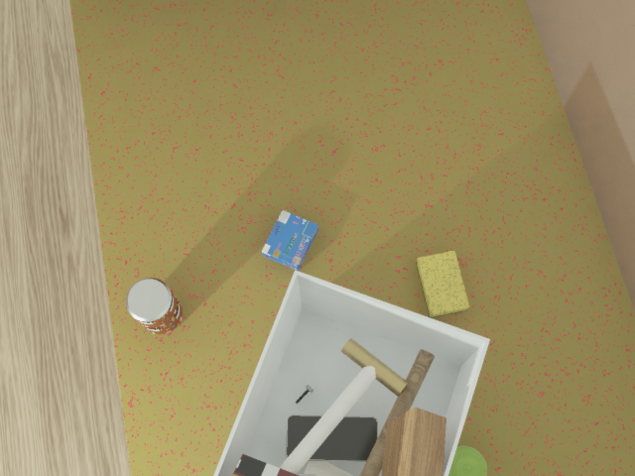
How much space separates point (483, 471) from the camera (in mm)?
1230

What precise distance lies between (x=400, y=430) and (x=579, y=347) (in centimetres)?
40.4

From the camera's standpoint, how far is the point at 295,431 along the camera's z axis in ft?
4.059

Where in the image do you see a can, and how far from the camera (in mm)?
(154, 305), 1268 mm

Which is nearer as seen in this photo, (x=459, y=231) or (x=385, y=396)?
(x=385, y=396)

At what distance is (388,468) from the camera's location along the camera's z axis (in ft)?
3.678

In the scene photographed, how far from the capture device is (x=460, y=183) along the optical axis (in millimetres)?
1446

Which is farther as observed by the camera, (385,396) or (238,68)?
(238,68)

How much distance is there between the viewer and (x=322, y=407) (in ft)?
4.326

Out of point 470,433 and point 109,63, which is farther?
point 109,63

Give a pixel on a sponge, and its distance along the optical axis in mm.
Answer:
(442, 284), 1359 mm

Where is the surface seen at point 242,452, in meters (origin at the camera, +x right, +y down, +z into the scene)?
(-0.119, 0.341, 1.251)

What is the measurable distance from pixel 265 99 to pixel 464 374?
0.640m

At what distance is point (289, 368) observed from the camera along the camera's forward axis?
134.0 centimetres

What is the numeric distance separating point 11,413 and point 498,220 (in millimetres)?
1348

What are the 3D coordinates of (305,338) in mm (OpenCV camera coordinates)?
(-21, 173, 1356)

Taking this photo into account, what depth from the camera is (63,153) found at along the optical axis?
7.372 feet

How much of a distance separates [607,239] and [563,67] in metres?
0.328

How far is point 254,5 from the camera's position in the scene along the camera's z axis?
1.574 meters
